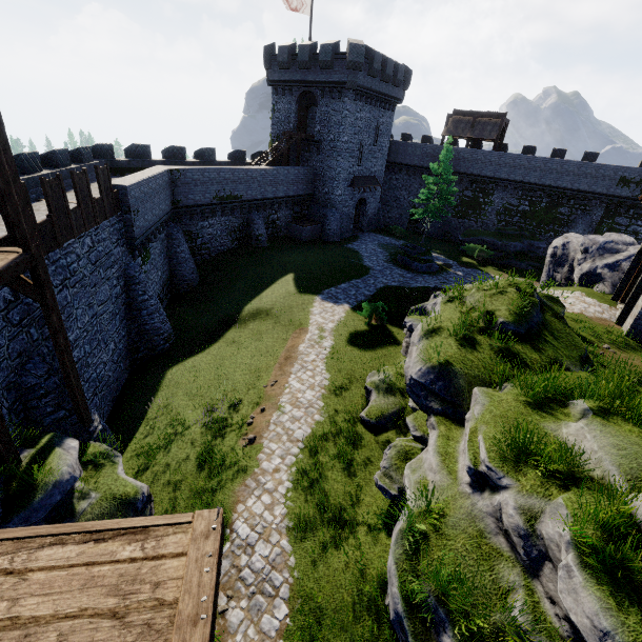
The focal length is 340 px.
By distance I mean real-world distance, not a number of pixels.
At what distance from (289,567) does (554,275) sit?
21247mm

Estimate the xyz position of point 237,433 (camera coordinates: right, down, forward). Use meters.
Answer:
(-3.14, 4.21, 12.81)

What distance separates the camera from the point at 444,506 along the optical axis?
6.72 m

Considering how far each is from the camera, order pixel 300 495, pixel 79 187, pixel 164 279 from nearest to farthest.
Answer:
pixel 300 495, pixel 79 187, pixel 164 279

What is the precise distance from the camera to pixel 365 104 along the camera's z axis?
1290 inches

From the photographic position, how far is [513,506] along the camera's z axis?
5.76 metres

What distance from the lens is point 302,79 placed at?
105 feet

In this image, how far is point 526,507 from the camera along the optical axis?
5624 millimetres

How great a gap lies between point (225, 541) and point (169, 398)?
8320mm

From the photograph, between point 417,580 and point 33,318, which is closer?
point 417,580

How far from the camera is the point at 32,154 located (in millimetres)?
15850

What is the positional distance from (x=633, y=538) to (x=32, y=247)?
13.1 meters

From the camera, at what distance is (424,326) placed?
11.8 m

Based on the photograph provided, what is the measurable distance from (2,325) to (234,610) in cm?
943

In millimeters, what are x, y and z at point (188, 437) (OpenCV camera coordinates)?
(-5039, 4434, 13017)

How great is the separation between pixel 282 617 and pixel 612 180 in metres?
42.6

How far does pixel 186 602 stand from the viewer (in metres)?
3.18

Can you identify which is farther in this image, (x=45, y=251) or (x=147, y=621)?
(x=45, y=251)

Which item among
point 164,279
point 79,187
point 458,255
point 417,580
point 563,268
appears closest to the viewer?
point 417,580

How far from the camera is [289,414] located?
43.1 feet

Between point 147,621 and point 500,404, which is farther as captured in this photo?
point 500,404

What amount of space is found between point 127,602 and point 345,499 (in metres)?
8.01

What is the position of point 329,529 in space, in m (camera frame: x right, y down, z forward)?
(0.25, 5.66, 9.23)
